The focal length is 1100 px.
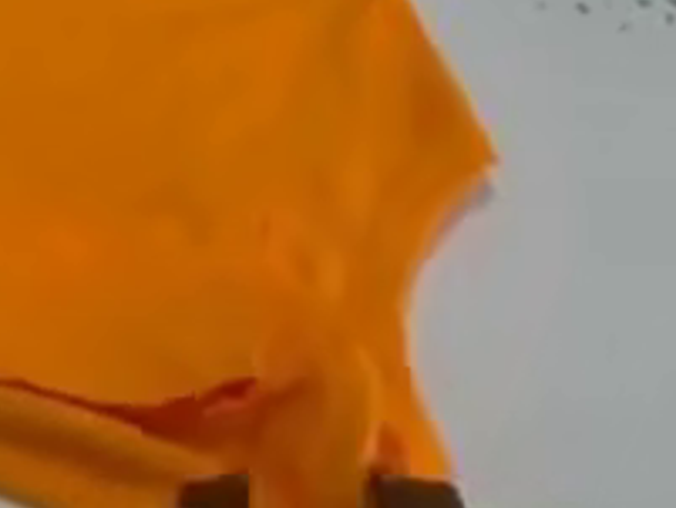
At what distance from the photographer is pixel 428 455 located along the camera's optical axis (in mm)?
294

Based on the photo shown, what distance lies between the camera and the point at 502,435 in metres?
0.308

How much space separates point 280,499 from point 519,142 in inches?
7.37

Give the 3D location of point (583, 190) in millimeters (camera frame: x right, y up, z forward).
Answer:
(87, 23, 403)

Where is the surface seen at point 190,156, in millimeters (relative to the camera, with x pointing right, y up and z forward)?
(-49, 32, 356)

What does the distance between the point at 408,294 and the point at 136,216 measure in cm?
8.6

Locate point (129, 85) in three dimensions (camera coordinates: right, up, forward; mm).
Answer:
(-73, 58, 376)

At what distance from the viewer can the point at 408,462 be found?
0.290 meters

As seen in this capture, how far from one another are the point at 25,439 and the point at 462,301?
0.143m

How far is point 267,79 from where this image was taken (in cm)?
40.1

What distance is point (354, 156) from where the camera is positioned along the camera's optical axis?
37.8cm

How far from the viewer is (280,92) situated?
39.5cm

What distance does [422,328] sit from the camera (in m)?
0.329

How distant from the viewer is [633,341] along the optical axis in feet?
1.154

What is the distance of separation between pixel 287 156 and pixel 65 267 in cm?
9.5

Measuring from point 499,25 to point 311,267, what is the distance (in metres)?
0.195

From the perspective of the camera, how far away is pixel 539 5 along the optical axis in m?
0.501
